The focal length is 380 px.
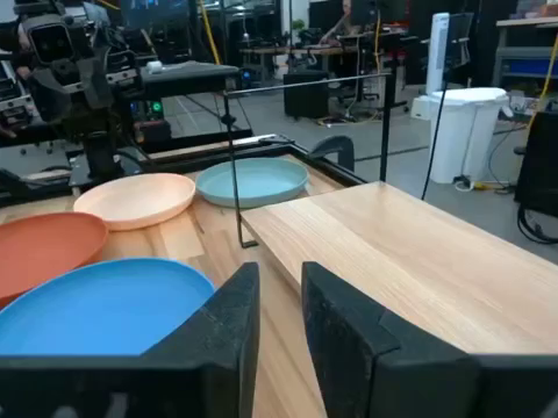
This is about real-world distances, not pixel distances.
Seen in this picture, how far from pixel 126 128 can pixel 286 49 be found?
14.325 feet

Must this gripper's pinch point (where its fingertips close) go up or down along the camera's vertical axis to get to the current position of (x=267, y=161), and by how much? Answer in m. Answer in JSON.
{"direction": "up", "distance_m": 0.106}

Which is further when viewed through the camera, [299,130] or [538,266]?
[299,130]

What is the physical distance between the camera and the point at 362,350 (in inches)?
2.71

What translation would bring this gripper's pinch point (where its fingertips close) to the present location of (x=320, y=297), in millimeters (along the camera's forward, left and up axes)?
(-19, -8, -2)

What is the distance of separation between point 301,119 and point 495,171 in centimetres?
223.7

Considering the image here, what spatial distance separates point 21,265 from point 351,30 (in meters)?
4.734

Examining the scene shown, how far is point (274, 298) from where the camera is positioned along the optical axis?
368mm

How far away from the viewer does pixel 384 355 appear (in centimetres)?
6.1

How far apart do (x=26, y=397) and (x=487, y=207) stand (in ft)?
9.084

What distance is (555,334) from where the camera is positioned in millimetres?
269

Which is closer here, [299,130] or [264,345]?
[264,345]

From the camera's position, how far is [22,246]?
1.550ft

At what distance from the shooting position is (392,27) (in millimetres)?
4560

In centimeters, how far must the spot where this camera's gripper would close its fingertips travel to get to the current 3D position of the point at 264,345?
22.6

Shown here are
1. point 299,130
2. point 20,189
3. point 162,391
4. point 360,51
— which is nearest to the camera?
point 162,391

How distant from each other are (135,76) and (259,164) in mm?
276

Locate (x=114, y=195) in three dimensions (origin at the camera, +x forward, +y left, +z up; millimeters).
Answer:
(618, 278, 23)

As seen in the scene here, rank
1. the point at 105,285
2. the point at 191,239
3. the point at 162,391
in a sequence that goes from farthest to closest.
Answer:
the point at 191,239
the point at 105,285
the point at 162,391

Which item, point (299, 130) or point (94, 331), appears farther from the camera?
point (299, 130)

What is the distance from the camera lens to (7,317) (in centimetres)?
31.5

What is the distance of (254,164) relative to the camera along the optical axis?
70.5 centimetres

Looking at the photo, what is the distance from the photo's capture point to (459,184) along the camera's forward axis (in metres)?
2.816

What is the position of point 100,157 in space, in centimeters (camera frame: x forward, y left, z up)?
(65.1, 32.0, 9.3)

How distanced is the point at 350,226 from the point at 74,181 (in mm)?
504

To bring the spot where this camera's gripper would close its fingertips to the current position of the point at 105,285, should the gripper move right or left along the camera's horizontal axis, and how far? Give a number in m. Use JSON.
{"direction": "left", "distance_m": 0.179}

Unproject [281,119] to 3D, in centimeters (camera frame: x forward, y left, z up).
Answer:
(427.1, -2.4, 101.4)
